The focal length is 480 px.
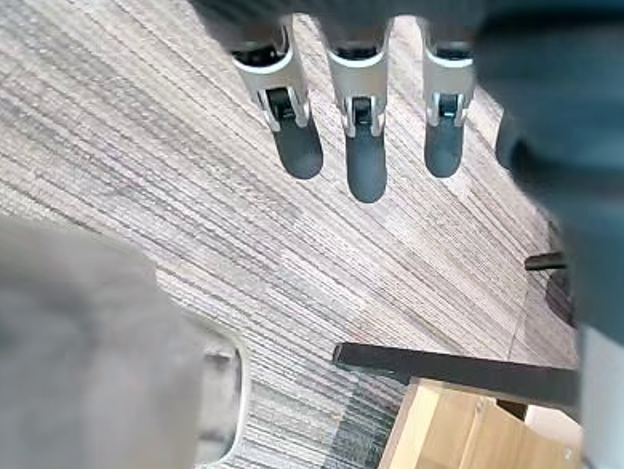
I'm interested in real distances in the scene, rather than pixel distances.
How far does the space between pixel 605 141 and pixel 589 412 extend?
3.9 cm

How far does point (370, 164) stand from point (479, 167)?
493 millimetres

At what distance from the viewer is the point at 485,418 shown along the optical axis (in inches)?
16.22

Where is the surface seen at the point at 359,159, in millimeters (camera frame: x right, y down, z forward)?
(17, -27, 173)

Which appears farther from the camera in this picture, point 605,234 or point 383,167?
point 383,167

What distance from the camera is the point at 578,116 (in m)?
0.043

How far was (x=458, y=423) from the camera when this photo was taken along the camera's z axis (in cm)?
39.3

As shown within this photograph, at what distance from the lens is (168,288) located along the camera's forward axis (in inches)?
15.24

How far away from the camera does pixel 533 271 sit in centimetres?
66.8

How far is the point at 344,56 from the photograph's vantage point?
132mm

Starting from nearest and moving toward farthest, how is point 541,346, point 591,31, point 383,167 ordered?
point 591,31, point 383,167, point 541,346

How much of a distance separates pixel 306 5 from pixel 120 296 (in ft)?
0.508

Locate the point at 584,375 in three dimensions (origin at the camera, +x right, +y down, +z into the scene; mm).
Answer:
(36, 18, 58)

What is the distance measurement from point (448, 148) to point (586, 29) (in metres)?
0.132

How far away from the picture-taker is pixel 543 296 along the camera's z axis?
67.6 centimetres

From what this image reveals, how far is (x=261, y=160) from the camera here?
44.4 centimetres

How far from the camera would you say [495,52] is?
48 millimetres

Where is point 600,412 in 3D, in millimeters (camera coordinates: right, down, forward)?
(38, 23, 57)

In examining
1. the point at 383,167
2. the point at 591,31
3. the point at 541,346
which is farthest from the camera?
the point at 541,346

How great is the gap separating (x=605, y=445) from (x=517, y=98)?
0.048 metres

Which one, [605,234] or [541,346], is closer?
[605,234]

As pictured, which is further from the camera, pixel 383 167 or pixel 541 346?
pixel 541 346

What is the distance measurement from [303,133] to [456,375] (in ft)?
0.798
